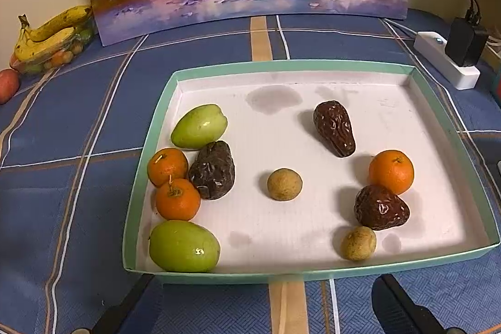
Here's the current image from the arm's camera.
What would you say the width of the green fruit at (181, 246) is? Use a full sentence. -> Side to side, the width of the green fruit at (181, 246) is about 0.035m.
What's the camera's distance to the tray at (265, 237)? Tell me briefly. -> The tray at (265, 237) lies at roughly 0.214m from the camera.
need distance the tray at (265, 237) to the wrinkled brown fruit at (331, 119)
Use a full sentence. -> The real-world distance between the tray at (265, 237) and the wrinkled brown fruit at (331, 119) is approximately 0.118m.
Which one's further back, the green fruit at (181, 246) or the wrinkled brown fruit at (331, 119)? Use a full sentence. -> In this photo, of the green fruit at (181, 246) and the wrinkled brown fruit at (331, 119), the more distant one is the wrinkled brown fruit.
